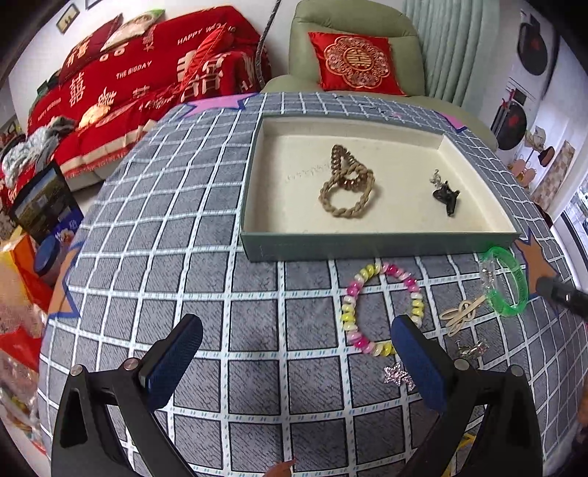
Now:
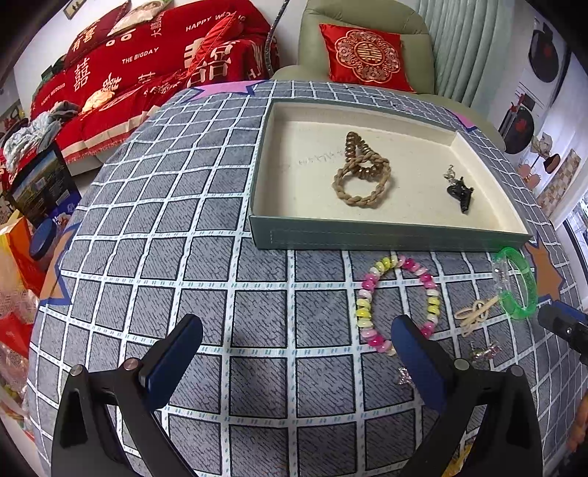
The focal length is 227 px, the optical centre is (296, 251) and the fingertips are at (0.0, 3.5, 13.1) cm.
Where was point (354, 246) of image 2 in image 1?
[340, 255]
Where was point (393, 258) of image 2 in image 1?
[377, 264]
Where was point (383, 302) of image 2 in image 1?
[368, 306]
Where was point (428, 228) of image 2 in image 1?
[411, 235]
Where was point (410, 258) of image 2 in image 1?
[393, 264]
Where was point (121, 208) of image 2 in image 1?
[123, 227]
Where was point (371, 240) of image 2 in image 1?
[356, 249]
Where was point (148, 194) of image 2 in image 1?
[148, 213]
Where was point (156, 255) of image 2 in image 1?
[158, 270]
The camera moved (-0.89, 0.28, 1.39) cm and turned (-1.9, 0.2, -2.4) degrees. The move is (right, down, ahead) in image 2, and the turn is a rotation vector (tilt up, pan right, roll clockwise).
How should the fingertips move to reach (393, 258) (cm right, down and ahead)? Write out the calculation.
Match in image 1: (377, 264)
Lens distortion: too large to triangulate
Estimated depth ≈ 15.2 cm
Right of the camera ≈ 7.0 cm
Down from the camera ≈ 0.5 cm
From the fingertips = (right, down, depth) − fingertips = (7.0, 0.5, 15.2) − (0.0, 3.5, 13.1) = (7.0, -3.0, 2.1) cm
Is that point where the fingertips would close? no
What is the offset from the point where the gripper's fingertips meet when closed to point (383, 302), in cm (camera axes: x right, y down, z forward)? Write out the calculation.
Match in image 1: (368, 306)
Lens distortion: too large to triangulate
Estimated depth ≈ 14.1 cm
Right of the camera ≈ 5.8 cm
Down from the camera ≈ 3.4 cm
From the fingertips = (right, down, depth) − fingertips = (5.8, 3.4, 14.1) − (0.0, 3.5, 13.1) = (5.8, -0.1, 1.0) cm
Is that point where the fingertips would close? no
